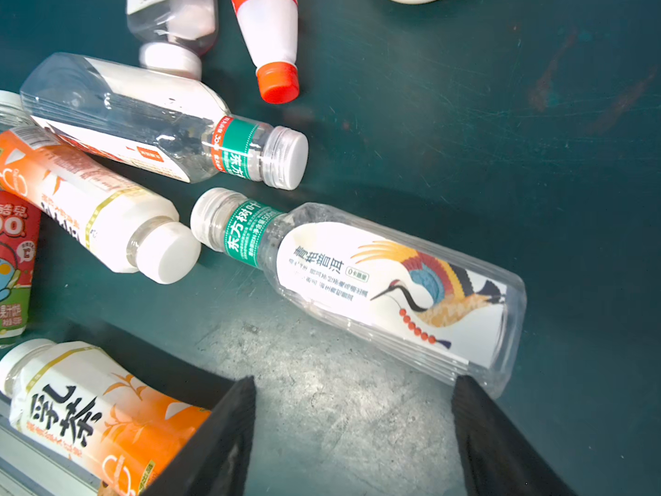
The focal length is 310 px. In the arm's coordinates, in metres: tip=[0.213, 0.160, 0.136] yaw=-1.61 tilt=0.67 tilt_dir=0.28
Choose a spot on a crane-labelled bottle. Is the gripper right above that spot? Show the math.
Crane-labelled bottle: pixel (382, 286)
Where the gripper would land: (374, 348)
Error right in the image ~ 0.005 m
Error up in the image ~ 0.028 m
Image right, in the arm's axes = (cos(yaw), sin(yaw)) = (cos(-1.61), sin(-1.61)) = (-0.039, -0.999)
Image up, in the arm's axes = (-sin(yaw), cos(yaw)) = (0.999, -0.039)
Move = error right * image right + error up * image up = 0.005 * (-0.039, -0.999) + 0.028 * (0.999, -0.039) = (0.028, -0.006) m
New position = tip + move = (0.213, 0.160) + (0.028, -0.006) = (0.241, 0.154) m
Length of the move = sqrt(0.028**2 + (-0.006)**2) = 0.029 m
Lined up (within 0.02 m)? 0.029 >= 0.02, so no
